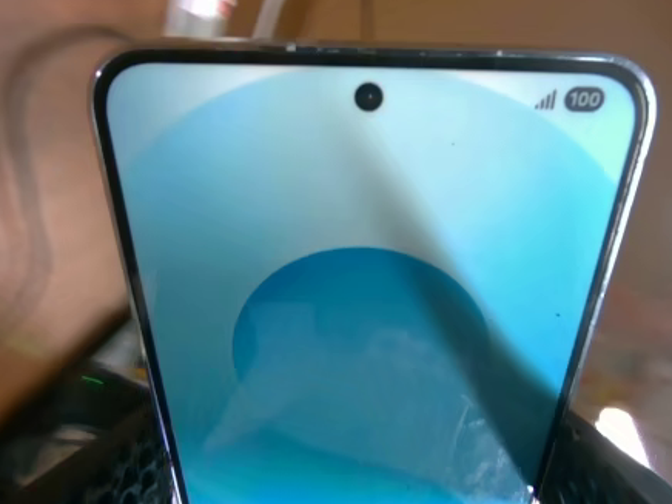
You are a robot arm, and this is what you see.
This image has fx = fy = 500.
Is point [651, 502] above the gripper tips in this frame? No.
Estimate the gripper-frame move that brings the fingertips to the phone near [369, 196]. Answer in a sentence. The arm brings its fingertips to the phone by translating the gripper 0.2cm to the right, 4.9cm up and 0.6cm back.
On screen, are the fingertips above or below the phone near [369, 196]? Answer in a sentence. In the image, the fingertips are below the phone near [369, 196].
